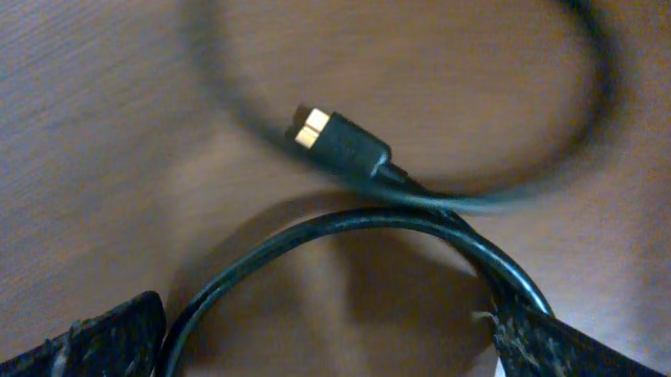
What is the depth value of pixel (339, 58), in centimeters?

Along the camera's viewing axis, pixel (339, 58) is 11.2 cm out.

Find the depth of pixel (93, 291). I need it in centimeters.

The z-distance from the camera to pixel (93, 291) is 9.9 cm.

From where this photo was taken, how far away is pixel (343, 216), in centimeters?

From where the picture was taken, pixel (343, 216) is about 9.4 cm away.

In the actual world, pixel (294, 154) is how far from pixel (339, 58), in centimeters?

In the real scene, pixel (294, 154) and pixel (339, 58) are separated by 3.6 cm, point to point.

Measure the straight-line distance from pixel (319, 184) to pixel (204, 119). I need it in centimeters.

From pixel (319, 184) to pixel (204, 119) it is 4.3 cm.

What's the depth of pixel (204, 119) in this frame, in centimeters?

The picture puts pixel (204, 119) at a depth of 10.9 cm.

What's the length of the vector from pixel (93, 291) to pixel (343, 216), in centimeters?

Pixel (93, 291) and pixel (343, 216) sit about 7.7 cm from each other.

Can you tell how far pixel (319, 184) is from the camera, in centimeters?

The z-distance from the camera to pixel (319, 184) is 10.4 cm.

